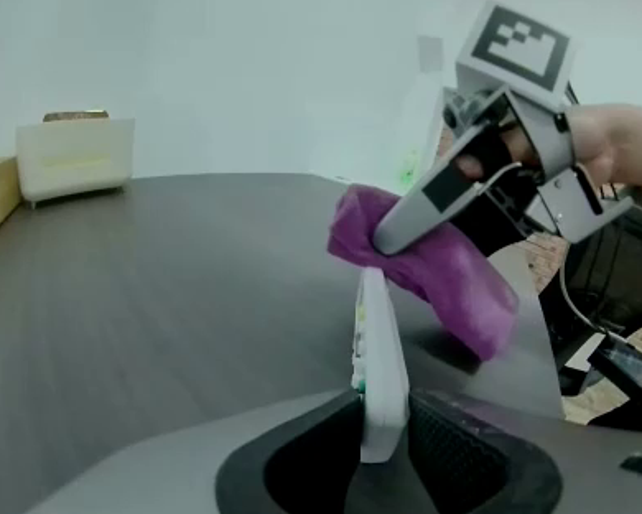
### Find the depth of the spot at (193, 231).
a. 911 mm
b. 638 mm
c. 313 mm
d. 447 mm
c. 313 mm

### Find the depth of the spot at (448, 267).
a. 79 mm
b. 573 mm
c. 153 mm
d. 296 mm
c. 153 mm

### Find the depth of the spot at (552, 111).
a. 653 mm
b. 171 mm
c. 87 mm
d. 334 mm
c. 87 mm

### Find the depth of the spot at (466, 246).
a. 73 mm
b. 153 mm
b. 153 mm

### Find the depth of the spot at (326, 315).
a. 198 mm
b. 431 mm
a. 198 mm

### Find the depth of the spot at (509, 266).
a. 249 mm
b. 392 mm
b. 392 mm

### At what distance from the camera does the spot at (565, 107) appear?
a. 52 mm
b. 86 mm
b. 86 mm

